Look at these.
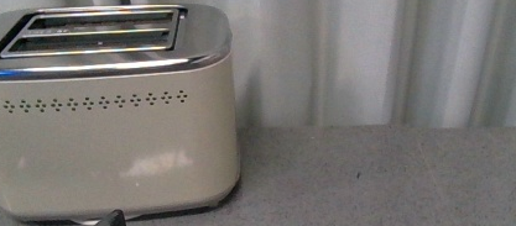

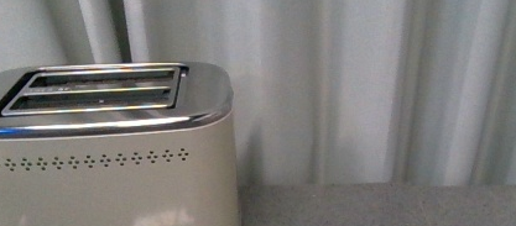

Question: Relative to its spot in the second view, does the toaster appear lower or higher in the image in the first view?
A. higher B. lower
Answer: A. higher

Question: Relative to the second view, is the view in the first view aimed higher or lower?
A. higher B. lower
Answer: B. lower

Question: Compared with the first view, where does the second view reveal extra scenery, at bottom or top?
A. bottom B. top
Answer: B. top

